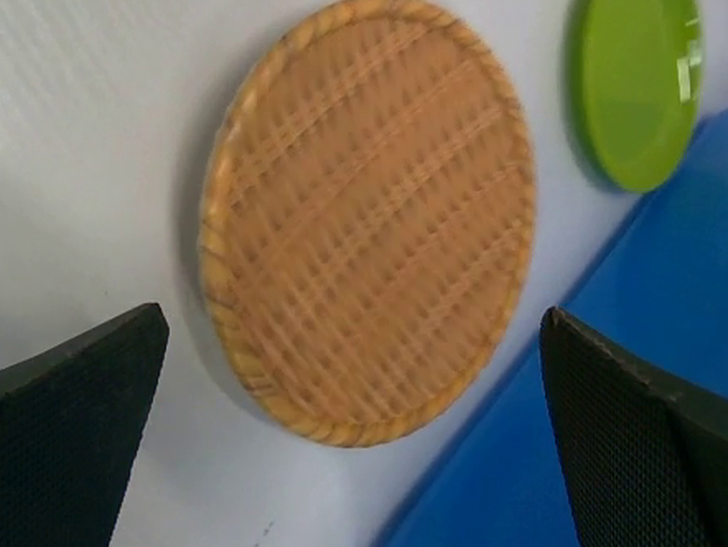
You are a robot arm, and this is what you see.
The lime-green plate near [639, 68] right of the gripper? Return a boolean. True
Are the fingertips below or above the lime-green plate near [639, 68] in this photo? Below
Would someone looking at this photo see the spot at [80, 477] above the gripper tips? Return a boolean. False
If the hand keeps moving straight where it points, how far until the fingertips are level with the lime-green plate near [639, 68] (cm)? 25.9
